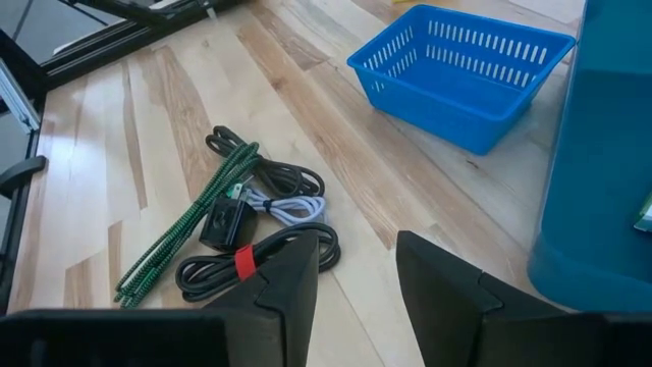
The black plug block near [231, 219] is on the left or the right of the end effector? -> Left, as far as I can tell.
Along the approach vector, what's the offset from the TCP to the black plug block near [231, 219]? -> 14 centimeters forward.
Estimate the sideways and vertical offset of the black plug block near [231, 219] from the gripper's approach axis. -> Move the gripper 9 centimeters left and 6 centimeters down.
